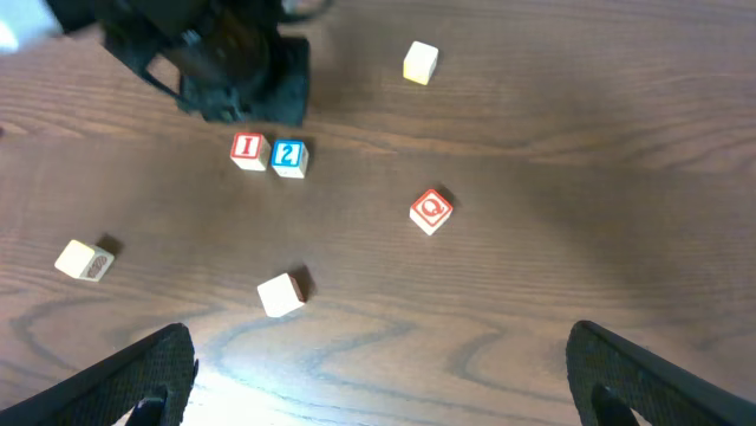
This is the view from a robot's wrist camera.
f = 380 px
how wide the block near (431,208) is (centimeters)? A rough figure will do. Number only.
4
